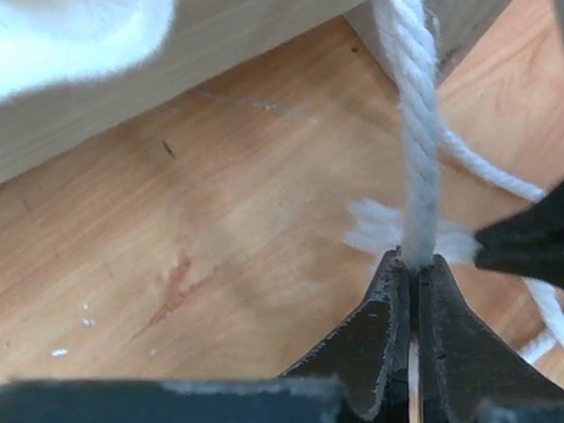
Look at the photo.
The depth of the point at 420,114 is 11.1 cm.
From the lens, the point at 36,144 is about 12.9 cm away.
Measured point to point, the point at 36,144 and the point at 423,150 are 7.3 cm apart.
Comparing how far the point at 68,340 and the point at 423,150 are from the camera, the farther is the point at 68,340.
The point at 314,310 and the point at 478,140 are 9.4 cm apart.
